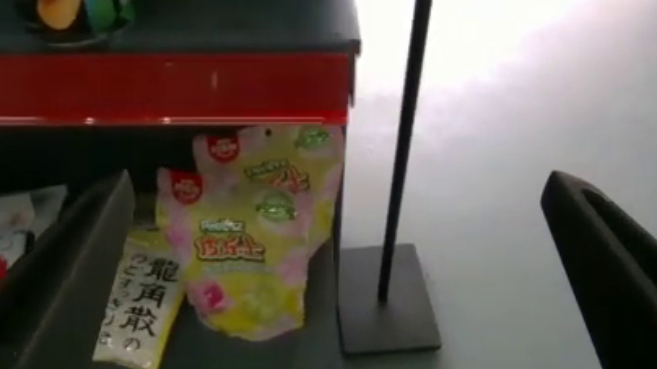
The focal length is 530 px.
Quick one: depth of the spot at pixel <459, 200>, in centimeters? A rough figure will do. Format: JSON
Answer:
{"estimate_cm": 153}
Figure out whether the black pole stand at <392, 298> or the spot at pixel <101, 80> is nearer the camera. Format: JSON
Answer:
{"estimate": "spot at pixel <101, 80>"}
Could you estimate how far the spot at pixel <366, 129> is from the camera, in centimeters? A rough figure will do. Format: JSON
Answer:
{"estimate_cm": 172}
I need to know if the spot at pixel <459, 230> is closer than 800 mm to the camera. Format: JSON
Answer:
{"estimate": false}
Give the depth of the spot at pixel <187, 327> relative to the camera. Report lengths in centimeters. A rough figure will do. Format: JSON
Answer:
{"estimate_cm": 64}
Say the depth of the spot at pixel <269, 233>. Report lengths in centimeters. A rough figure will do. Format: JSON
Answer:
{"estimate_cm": 55}
